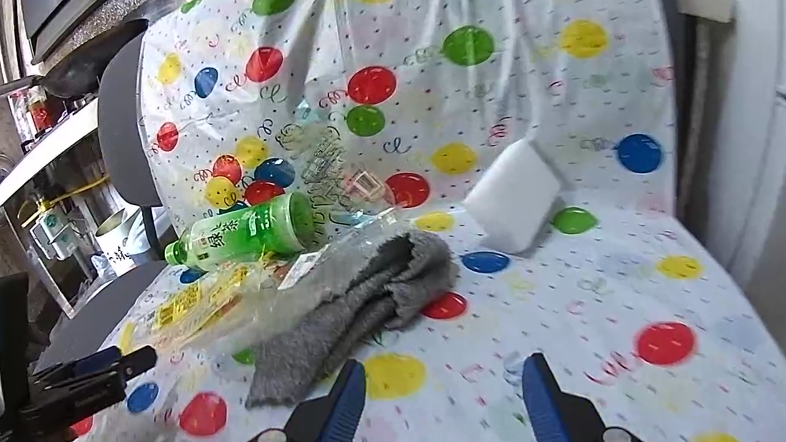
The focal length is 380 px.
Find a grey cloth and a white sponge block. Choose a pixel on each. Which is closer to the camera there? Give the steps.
Grey cloth: pixel (410, 270), depth ≈ 28.5 cm
White sponge block: pixel (512, 199), depth ≈ 34.2 cm
Comparison: 28.5 < 34.2
Answer: grey cloth
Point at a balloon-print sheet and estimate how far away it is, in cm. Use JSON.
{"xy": [420, 49], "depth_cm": 32.9}
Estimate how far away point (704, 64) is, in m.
0.376
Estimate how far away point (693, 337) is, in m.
0.235
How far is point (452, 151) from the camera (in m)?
0.389
